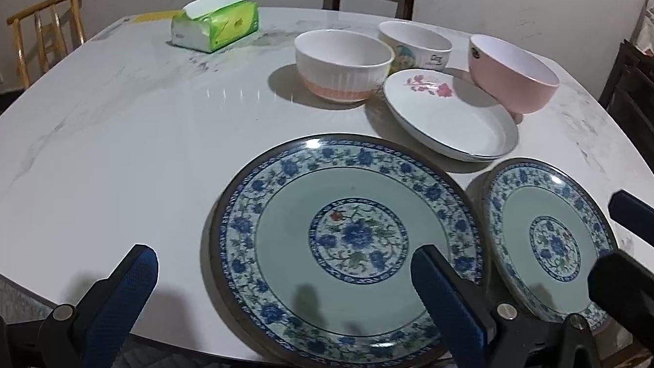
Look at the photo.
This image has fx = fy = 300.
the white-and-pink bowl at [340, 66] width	0.099 m
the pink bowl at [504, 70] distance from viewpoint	0.278 m
